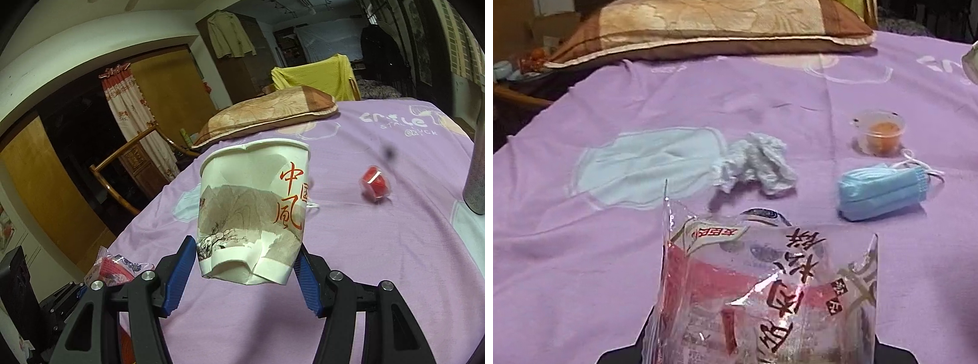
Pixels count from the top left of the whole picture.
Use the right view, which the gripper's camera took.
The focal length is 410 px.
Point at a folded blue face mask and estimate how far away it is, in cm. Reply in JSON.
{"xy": [881, 191], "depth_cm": 30.7}
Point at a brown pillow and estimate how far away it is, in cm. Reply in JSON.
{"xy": [718, 27], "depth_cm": 65.2}
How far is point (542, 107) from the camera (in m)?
0.874
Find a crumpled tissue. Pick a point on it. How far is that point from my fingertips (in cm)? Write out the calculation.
Where the fingertips would meet: pixel (758, 319), depth ≈ 13.1 cm
Crumpled tissue: pixel (759, 164), depth ≈ 33.6 cm
Forward = object depth − fingertip depth = 33.6 − 13.1 = 20.5 cm
Right of the fingertips ≈ 0.0 cm
Down from the fingertips ≈ -7.4 cm
Straight-line distance = √(forward² + right² + down²) = √(20.5² + 0.0² + (-7.4)²) = 21.8 cm
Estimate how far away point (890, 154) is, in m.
0.401
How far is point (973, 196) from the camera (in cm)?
34.1
